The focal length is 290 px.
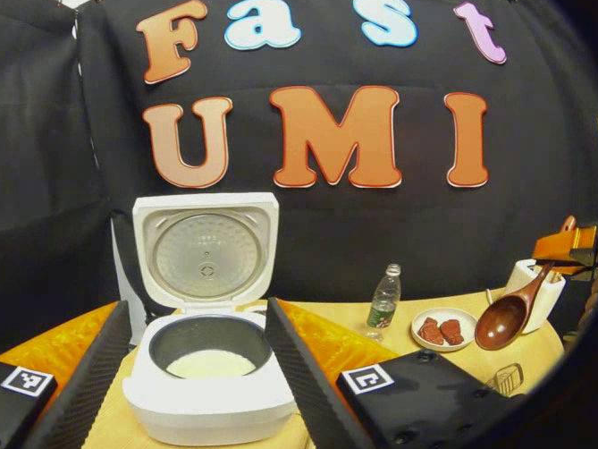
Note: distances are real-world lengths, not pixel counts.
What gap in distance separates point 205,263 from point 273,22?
0.809 metres

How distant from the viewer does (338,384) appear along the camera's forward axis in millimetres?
83

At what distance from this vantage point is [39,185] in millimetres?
569

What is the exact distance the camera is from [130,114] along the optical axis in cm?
85.7

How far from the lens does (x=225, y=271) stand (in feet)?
1.725

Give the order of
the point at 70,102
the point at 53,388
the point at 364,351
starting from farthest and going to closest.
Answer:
the point at 70,102, the point at 364,351, the point at 53,388

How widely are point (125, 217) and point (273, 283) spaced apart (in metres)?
0.648

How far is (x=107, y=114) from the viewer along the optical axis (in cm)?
82.3

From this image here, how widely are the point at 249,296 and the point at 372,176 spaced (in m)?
0.493

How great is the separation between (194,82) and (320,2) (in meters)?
0.532

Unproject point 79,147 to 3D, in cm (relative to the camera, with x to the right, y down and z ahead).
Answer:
(-76.9, -31.0, 75.8)

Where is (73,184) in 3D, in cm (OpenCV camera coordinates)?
(-74.7, -14.0, 73.2)

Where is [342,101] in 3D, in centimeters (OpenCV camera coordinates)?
(14.8, -37.5, 73.6)

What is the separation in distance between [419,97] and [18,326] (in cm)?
138.0

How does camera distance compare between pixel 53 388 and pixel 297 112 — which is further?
pixel 297 112

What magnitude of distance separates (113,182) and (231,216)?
0.760 m

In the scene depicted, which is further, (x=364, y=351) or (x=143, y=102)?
(x=143, y=102)

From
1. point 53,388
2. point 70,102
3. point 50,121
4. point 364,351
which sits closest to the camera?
point 53,388

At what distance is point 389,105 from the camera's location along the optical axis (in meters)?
0.722

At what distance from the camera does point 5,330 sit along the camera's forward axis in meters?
0.420

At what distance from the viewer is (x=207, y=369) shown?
486 millimetres

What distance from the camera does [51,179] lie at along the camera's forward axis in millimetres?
621
